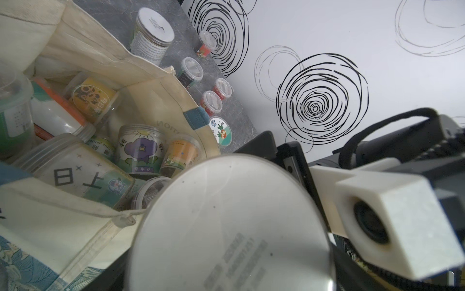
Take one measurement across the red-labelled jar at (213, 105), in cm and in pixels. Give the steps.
Actual size ≈ 6.7 cm
Edges: (203, 94), (219, 112)
Size in pixels = sqrt((219 - 203)^2 + (112 - 94)^2) = 24 px
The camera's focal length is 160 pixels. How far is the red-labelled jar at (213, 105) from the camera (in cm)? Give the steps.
Distance from the camera = focal length * actual size / size in pixels = 160 * 6.7 / 24 = 44.7 cm
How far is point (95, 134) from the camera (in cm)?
27.2
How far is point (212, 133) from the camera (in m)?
0.30
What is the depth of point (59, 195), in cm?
12.8
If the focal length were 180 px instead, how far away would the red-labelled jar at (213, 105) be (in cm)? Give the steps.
Distance from the camera = focal length * actual size / size in pixels = 180 * 6.7 / 24 = 50.2 cm
